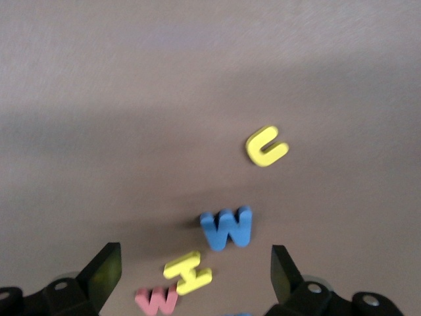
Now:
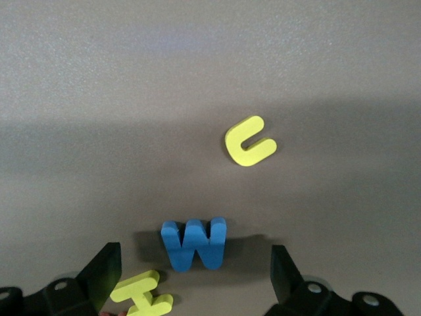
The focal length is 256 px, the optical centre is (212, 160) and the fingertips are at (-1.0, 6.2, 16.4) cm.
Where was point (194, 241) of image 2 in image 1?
[226, 226]
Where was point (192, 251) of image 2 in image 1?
[225, 234]
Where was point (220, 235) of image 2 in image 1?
[247, 220]
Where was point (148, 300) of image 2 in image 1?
[193, 274]
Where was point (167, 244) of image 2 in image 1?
[206, 230]
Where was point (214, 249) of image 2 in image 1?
[242, 231]
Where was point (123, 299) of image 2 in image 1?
[173, 275]
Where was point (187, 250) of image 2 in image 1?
[222, 233]
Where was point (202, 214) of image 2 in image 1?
[230, 203]
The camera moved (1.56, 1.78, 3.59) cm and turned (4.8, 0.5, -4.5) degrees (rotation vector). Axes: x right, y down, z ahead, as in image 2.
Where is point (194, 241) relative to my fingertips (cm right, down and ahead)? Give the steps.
Match in image 1: (226, 226)
Lens distortion: small
With the camera's turn undone = (226, 226) rotated by (-4.8, -0.5, 4.5) degrees = (218, 250)
Parallax in x = 218 - 194 = 24 px
Pixels from centre = 218 - 212 = 6 px
Depth = (focal length * move right - pixels from centre * move ahead) / parallax = (256 * 1.56 - 6 * 3.59) / 24 = (399.36 - 21.54) / 24 = 377.82 / 24 = 15.7 cm
Right of the camera = (x - centre x) * depth / focal length = (194 - 212) * 15.7 / 256 = -1.1 cm
Down from the camera = (y - centre y) * depth / focal length = (241 - 160) * 15.7 / 256 = 5.0 cm
From the fingertips = (right, down, depth) - fingertips = (-1.1, 5.0, 15.7) - (-1.0, 6.2, 16.4) = (-0.1, -1.2, -0.7) cm
If I closed now, would that point be between the fingertips? maybe
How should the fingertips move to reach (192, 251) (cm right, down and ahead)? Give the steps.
Match in image 1: (225, 234)
Lens distortion: small
With the camera's turn undone = (225, 234) rotated by (-4.8, -0.5, 4.5) degrees = (216, 259)
Parallax in x = 216 - 192 = 24 px
Pixels from centre = 216 - 212 = 4 px
Depth = (focal length * move right - pixels from centre * move ahead) / parallax = (256 * 1.56 - 4 * 3.59) / 24 = (399.36 - 14.36) / 24 = 385 / 24 = 16.0 cm
Right of the camera = (x - centre x) * depth / focal length = (192 - 212) * 16.0 / 256 = -1.2 cm
Down from the camera = (y - centre y) * depth / focal length = (251 - 160) * 16.0 / 256 = 5.7 cm
From the fingertips = (right, down, depth) - fingertips = (-1.2, 5.7, 16.0) - (-1.0, 6.2, 16.4) = (-0.2, -0.5, -0.4) cm
If I closed now, would that point be between the fingertips? yes
